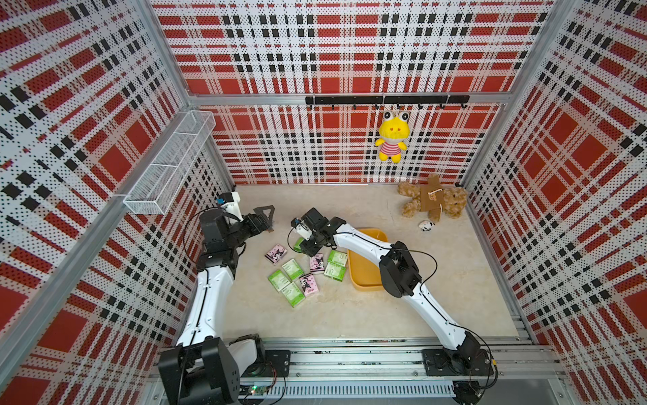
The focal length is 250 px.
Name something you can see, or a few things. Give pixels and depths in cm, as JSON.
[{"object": "small white spotted toy", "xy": [425, 225], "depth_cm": 106.1}, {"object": "green circuit board", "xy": [255, 390], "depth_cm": 70.2}, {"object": "yellow frog plush toy", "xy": [394, 130], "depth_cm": 93.6}, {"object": "brown teddy bear", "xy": [431, 197], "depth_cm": 108.7}, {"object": "black hook rail", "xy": [441, 100], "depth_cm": 89.9}, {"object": "white wire mesh basket", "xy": [154, 193], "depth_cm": 69.6}]
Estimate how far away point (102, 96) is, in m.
0.60
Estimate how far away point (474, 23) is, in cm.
75.4
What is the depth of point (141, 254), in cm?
71.3
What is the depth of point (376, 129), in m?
1.04
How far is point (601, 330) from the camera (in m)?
0.64
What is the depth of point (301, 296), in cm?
86.1
